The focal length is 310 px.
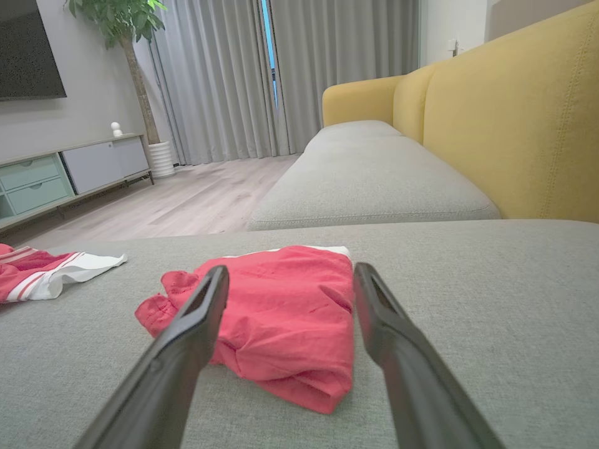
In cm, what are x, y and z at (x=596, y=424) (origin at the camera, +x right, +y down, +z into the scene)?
(17.6, 11.8, 17.0)

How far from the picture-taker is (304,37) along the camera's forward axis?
342.1 cm

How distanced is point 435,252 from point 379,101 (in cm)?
256.3

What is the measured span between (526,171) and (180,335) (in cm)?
70.7

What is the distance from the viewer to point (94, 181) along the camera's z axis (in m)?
2.360

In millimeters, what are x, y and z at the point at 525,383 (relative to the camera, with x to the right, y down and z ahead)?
(151, 106, 198)

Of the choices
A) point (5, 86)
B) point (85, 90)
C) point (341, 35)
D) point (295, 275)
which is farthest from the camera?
point (341, 35)

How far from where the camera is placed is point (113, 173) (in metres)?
2.567

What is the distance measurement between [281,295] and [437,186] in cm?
59.1

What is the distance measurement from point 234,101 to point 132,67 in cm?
112.0

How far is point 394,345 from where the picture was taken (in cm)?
7.4

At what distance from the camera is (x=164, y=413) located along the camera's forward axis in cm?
5.8

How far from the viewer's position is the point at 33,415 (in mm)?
212

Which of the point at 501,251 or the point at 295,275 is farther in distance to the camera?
the point at 501,251

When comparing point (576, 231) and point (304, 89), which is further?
point (304, 89)

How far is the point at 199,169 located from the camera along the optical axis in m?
3.560

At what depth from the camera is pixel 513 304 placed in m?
0.270

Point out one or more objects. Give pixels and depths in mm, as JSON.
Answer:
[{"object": "folded garment", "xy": [286, 318], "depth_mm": 221}]
